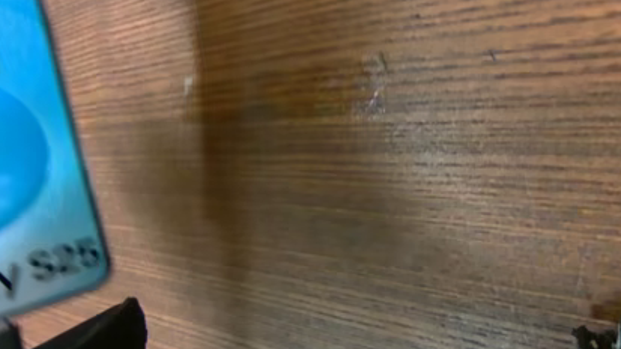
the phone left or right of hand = left
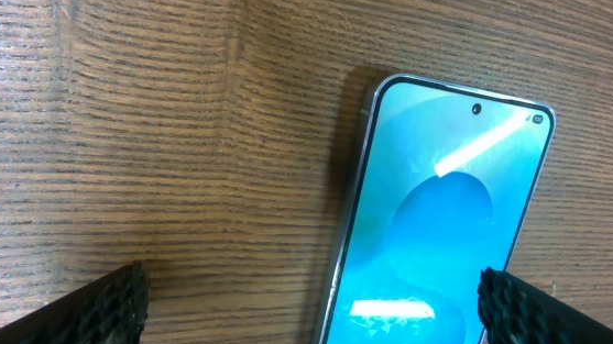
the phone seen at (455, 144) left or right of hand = right
